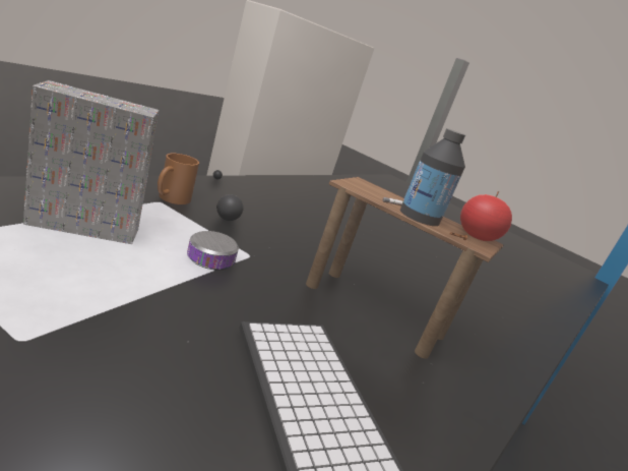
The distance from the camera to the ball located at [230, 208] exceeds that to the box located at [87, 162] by 25 centimeters.
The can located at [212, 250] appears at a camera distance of 74 centimeters.
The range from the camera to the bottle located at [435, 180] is 65 centimeters.
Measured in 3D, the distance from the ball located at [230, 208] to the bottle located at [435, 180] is 45 centimeters.
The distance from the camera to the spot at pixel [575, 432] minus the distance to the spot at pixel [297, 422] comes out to 120 centimeters.
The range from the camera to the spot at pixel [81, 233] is 72 centimeters.
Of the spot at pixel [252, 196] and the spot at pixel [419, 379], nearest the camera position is the spot at pixel [419, 379].
